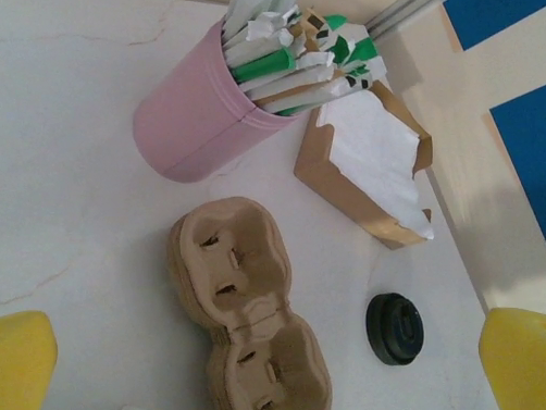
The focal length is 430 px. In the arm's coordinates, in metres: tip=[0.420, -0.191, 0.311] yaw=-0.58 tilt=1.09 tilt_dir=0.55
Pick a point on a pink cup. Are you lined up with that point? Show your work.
Pink cup: pixel (197, 123)
Going straight down, the gripper lands at: (8, 376)
Gap right in the image ≈ 0.080 m
Gap up in the image ≈ 0.190 m
Image right, in the arm's axes = (cos(yaw), sin(yaw)) = (cos(-0.58), sin(-0.58)) = (0.836, -0.548)
Image up, in the arm's axes = (-sin(yaw), cos(yaw)) = (0.548, 0.836)
Move = gap right × image right + gap up × image up = 0.080 × (0.836, -0.548) + 0.190 × (0.548, 0.836) = (0.171, 0.115) m
Goal = tip + move = (0.420, -0.191) + (0.171, 0.115) = (0.591, -0.076) m
Distance to move = √(0.171² + 0.115²) = 0.206 m
Lined up (within 0.02 m)? 0.206 ≥ 0.02, so no
